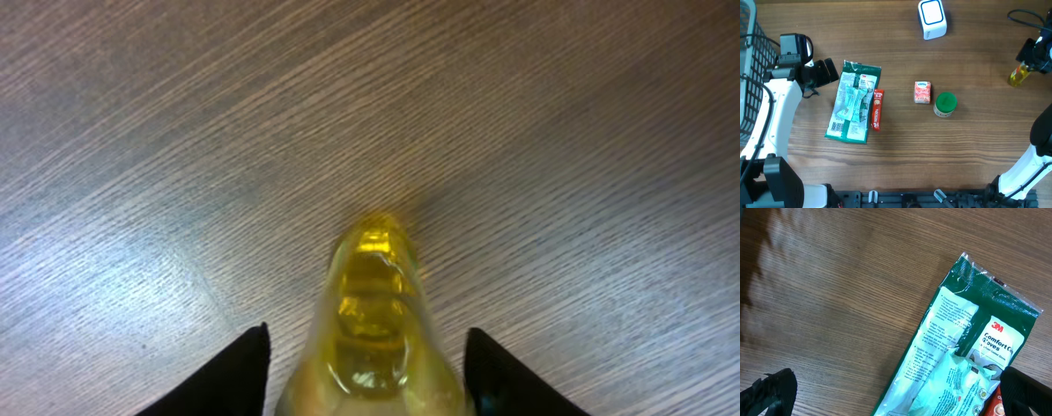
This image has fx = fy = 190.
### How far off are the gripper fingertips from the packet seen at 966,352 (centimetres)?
~15.8 centimeters

